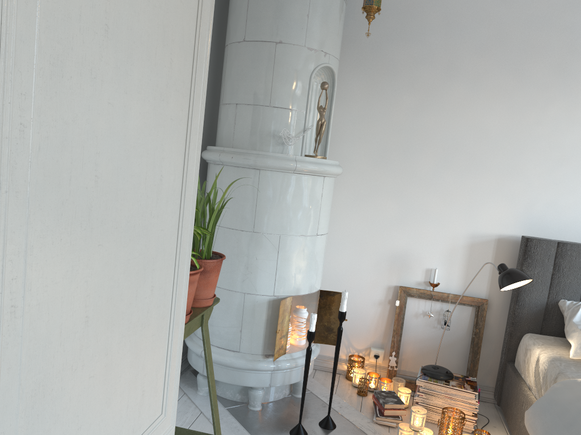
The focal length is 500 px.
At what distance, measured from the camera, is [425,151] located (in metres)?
3.04

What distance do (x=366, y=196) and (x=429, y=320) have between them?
2.84 ft

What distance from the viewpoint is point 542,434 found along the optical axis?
1946mm

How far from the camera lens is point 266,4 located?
95.5 inches

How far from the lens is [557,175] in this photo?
9.55 ft

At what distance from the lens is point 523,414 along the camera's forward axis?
8.21 ft

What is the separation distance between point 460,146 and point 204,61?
96.0 inches

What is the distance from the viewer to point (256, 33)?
2.45 meters

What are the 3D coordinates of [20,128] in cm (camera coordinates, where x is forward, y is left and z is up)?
(46, 25, 9)

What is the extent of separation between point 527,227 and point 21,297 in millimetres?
2982

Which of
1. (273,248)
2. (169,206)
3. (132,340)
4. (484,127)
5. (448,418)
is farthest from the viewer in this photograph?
(484,127)

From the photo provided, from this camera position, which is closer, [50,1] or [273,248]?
[50,1]

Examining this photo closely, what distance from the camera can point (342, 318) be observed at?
2485 millimetres

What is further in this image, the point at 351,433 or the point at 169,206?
the point at 351,433

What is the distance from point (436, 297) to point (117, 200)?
271cm

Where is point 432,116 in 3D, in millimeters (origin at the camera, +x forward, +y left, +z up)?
(3012, -851, 662)

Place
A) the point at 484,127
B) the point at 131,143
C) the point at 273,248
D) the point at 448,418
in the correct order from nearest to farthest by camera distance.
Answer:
the point at 131,143 < the point at 273,248 < the point at 448,418 < the point at 484,127

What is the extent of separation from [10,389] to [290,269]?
6.82ft

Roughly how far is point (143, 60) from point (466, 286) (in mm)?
2780

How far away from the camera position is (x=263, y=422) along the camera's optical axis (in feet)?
8.28

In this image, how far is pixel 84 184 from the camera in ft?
1.90

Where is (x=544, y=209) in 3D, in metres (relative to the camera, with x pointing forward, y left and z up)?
(2.94, -1.49, 0.10)

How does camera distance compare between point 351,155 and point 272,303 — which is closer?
point 272,303
